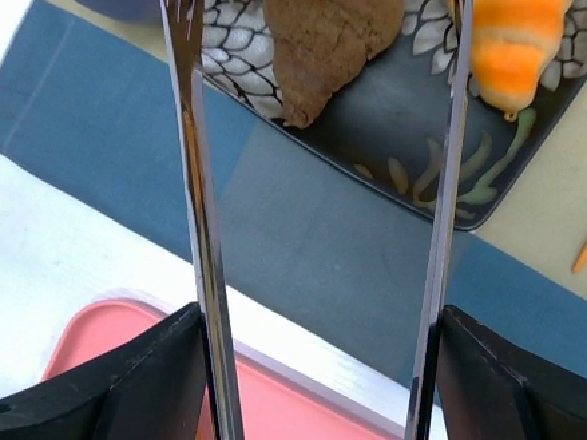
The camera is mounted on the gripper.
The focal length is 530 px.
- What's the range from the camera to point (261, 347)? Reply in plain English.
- The range from the camera to point (261, 347) is 307 mm.
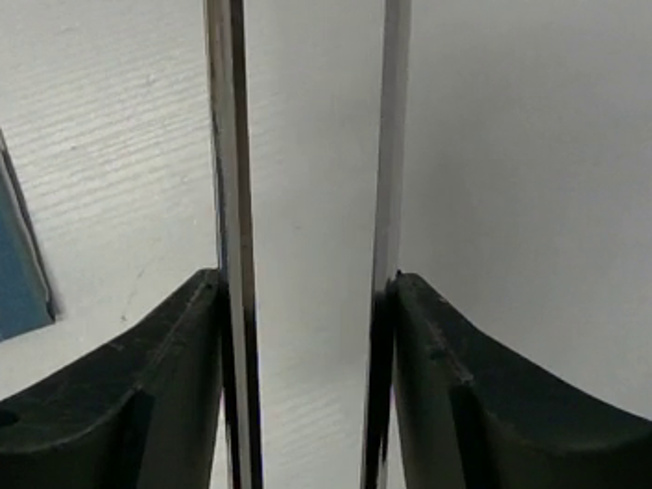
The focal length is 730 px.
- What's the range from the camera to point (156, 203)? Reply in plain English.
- The range from the camera to point (156, 203) is 268 mm.
